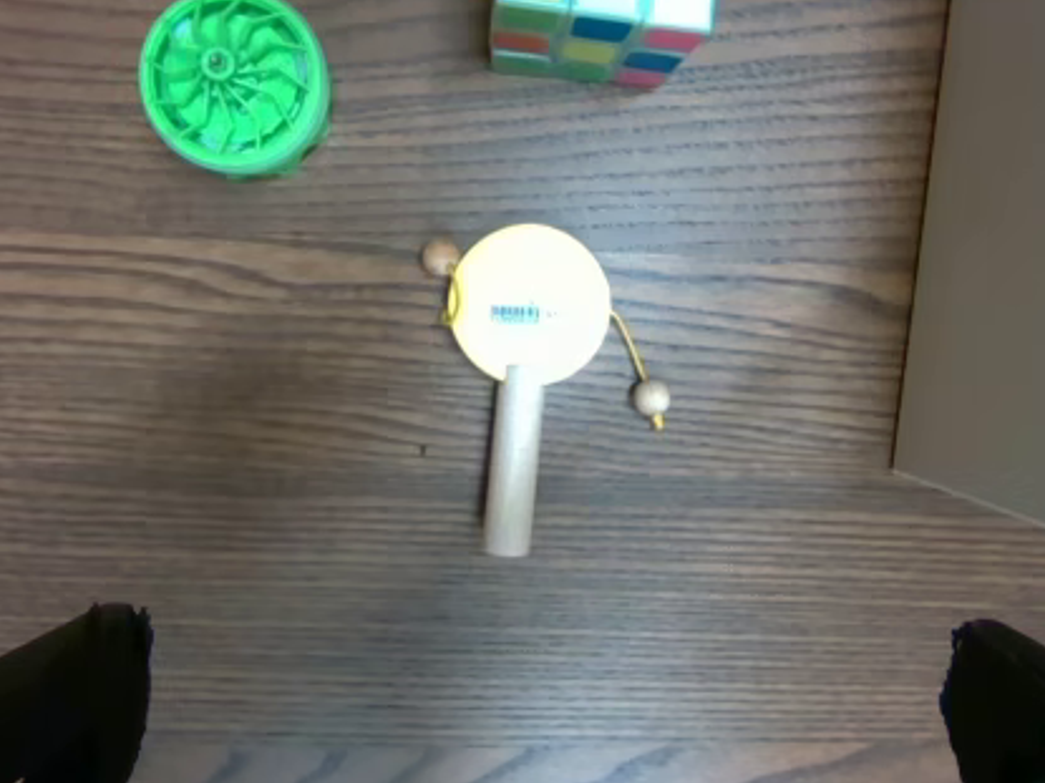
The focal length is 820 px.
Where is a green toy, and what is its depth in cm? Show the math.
Position in the image: (232, 56)
Edges: (139, 80), (328, 80)
Size in the image = 328 - 139 = 189 px
True size ≈ 5.2 cm
Distance from the camera = focal length * true size / size in the image = 820 * 5.2 / 189 = 22.6 cm
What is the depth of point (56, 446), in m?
0.25
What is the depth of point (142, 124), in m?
0.25
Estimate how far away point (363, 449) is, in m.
0.26
